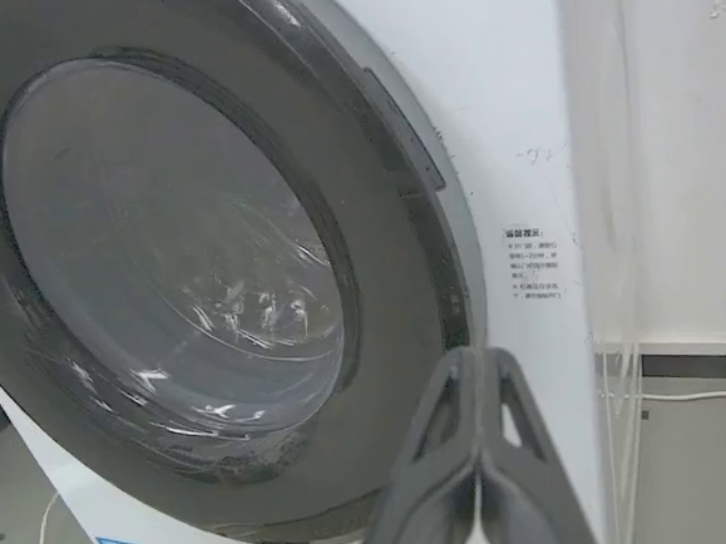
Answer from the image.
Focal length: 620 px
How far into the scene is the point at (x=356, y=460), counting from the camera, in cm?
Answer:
42
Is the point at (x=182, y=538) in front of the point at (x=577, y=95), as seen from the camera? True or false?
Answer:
false
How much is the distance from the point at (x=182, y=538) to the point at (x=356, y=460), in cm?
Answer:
34
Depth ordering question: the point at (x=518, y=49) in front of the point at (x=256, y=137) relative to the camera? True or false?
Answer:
true
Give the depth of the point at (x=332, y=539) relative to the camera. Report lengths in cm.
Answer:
47
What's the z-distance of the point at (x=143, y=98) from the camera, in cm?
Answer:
45
